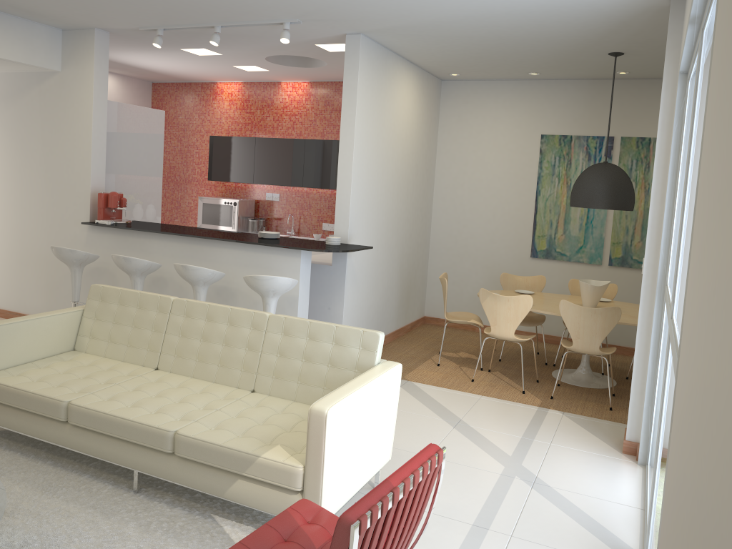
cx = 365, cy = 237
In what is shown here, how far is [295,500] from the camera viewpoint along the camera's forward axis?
304cm

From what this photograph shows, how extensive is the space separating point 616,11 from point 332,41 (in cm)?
275

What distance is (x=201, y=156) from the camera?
9.81m

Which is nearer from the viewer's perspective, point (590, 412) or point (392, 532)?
point (392, 532)

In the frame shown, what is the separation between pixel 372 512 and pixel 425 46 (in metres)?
5.17

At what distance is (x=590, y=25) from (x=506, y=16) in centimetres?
71

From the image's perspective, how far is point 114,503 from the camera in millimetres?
3386

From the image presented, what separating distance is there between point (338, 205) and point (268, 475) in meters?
3.36

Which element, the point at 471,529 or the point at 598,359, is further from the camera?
the point at 598,359

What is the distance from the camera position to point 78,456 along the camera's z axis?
390 centimetres

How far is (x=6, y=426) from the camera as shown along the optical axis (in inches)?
153

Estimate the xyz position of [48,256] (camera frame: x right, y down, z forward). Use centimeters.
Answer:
(-345, 21, 688)

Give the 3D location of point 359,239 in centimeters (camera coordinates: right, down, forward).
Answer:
(-7, 3, 630)

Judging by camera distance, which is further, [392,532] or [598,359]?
[598,359]

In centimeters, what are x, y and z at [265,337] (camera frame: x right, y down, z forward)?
(-64, 64, 403)

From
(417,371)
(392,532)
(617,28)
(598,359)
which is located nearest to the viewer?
(392,532)

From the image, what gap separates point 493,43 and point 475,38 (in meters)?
0.25

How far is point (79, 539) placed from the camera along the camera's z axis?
3.04 metres

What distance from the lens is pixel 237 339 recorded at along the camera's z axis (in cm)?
411

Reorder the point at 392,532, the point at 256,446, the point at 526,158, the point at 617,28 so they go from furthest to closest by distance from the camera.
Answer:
the point at 526,158 → the point at 617,28 → the point at 256,446 → the point at 392,532

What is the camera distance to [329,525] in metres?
2.65

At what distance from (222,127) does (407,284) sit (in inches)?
157

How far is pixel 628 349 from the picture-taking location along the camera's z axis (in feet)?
24.2
